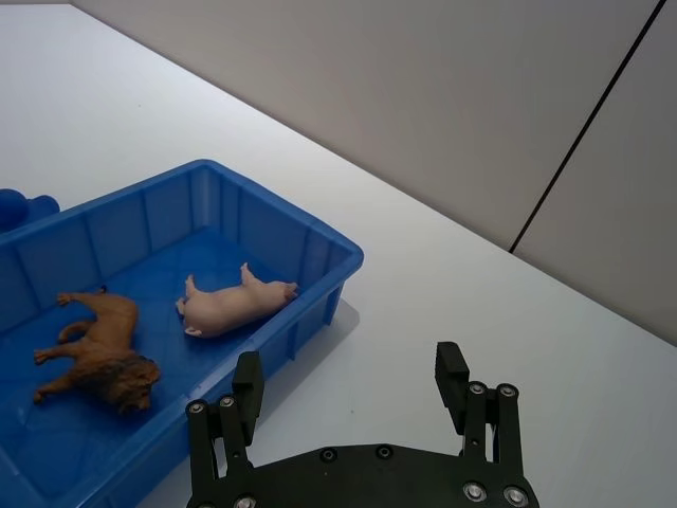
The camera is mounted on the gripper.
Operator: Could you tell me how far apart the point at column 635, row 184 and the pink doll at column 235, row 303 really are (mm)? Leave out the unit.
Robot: 371
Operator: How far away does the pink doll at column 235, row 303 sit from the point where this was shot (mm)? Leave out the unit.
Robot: 310
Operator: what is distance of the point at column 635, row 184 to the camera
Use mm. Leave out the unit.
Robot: 380
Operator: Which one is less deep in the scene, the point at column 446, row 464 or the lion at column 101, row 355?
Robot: point at column 446, row 464
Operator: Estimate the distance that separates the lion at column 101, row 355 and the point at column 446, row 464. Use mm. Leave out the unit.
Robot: 223
